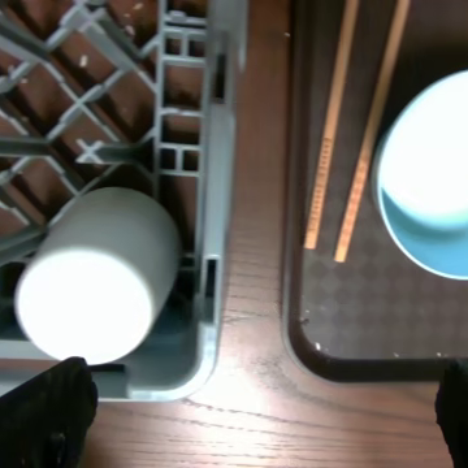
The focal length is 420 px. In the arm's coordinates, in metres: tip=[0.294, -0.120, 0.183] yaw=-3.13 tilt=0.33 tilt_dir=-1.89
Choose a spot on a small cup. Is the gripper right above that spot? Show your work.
Small cup: pixel (99, 274)
Spot straight below the gripper: (228, 243)
Offset right in the picture ~ -0.056 m
Offset up in the picture ~ 0.005 m, after correcting for the viewing angle (in raw pixels, the point is below the landing spot)
Picture right, in the arm's axes = (cos(yaw), sin(yaw)) = (cos(-3.13), sin(-3.13)) = (-1.000, -0.012)
Picture up, in the arm's axes = (-sin(yaw), cos(yaw)) = (0.012, -1.000)
Move = offset right * picture right + offset up * picture up = -0.056 * (-1.000, -0.012) + 0.005 * (0.012, -1.000) = (0.056, -0.004) m
New position = tip + move = (0.294, -0.120) + (0.056, -0.004) = (0.350, -0.124) m
Length of the move = sqrt(0.056**2 + (-0.004)**2) = 0.056 m
Lined up (within 0.02 m)? 0.056 >= 0.02, so no
